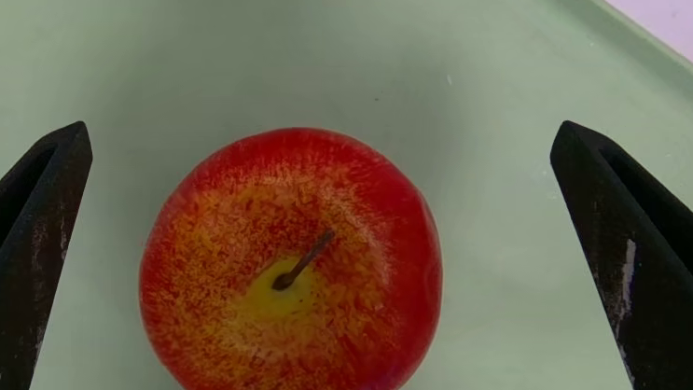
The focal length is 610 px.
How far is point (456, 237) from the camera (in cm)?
20.9
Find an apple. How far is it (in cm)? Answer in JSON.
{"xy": [288, 286], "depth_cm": 14.6}
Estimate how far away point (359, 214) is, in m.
0.136
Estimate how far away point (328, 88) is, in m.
0.217
